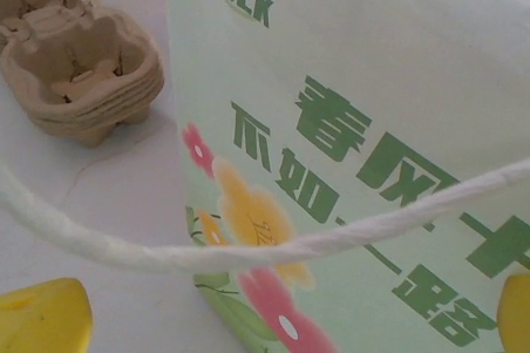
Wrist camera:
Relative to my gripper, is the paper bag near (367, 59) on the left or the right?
right
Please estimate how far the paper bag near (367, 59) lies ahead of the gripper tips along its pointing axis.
approx. 2.5cm
